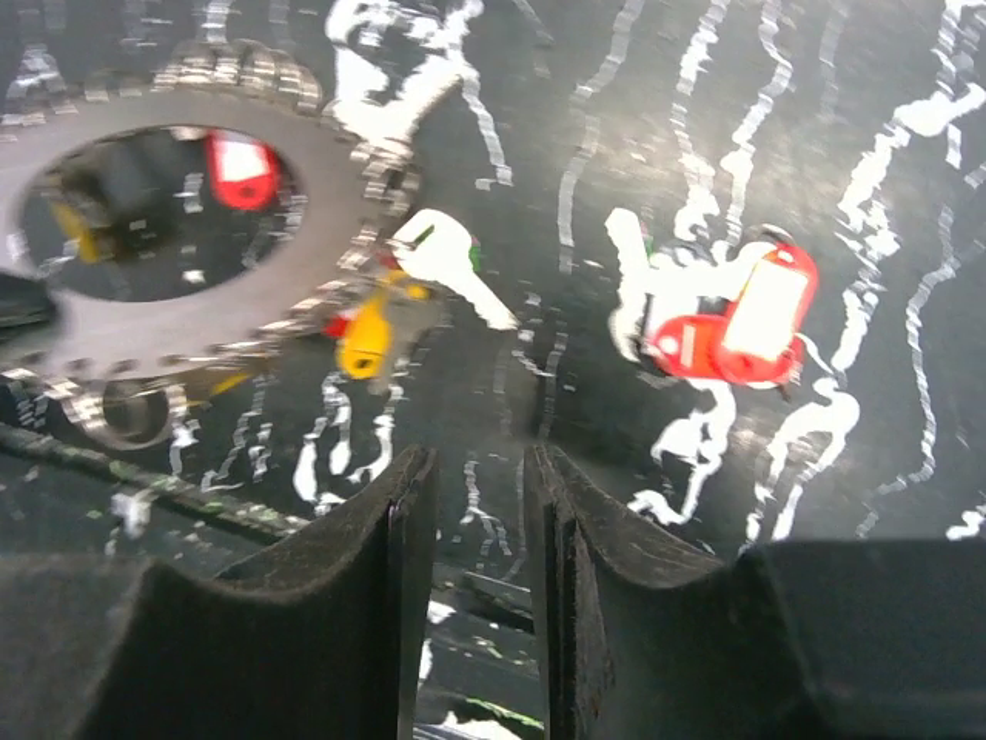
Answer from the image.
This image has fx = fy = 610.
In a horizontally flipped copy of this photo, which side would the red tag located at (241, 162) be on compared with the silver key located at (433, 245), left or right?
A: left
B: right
B
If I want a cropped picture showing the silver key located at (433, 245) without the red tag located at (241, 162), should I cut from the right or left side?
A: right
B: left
B
